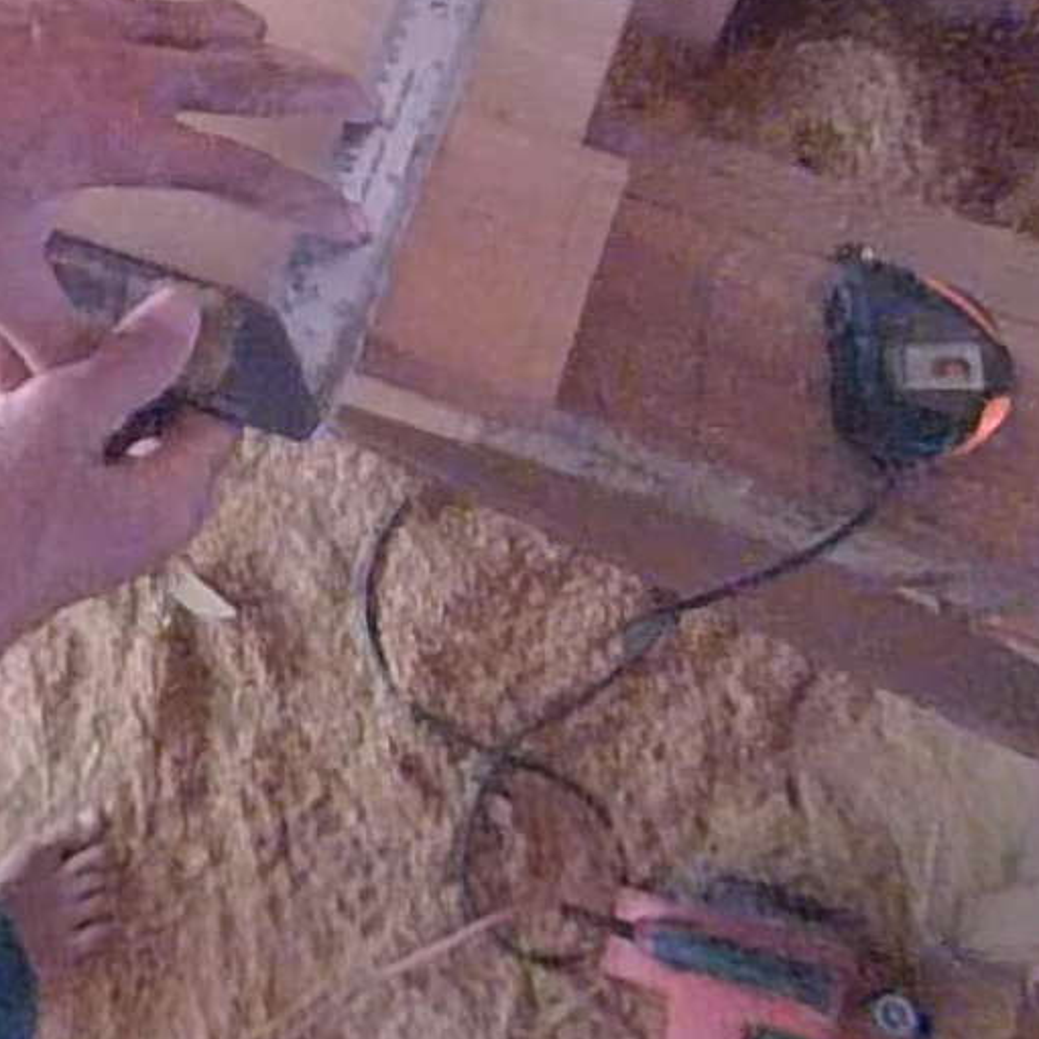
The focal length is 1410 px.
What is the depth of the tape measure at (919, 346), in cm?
56.3
